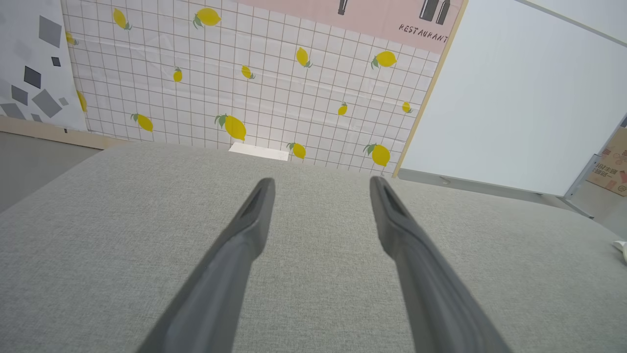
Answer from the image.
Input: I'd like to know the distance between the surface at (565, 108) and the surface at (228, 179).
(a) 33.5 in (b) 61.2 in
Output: (b)
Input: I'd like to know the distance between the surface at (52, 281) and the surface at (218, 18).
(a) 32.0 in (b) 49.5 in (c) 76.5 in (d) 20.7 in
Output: (a)
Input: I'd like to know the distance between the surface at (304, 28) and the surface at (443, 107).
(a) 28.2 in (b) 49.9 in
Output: (a)
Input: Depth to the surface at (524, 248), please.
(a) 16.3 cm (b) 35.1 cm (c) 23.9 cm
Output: (b)
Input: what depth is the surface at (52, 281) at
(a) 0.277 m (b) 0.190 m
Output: (b)
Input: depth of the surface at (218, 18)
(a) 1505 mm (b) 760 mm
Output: (b)
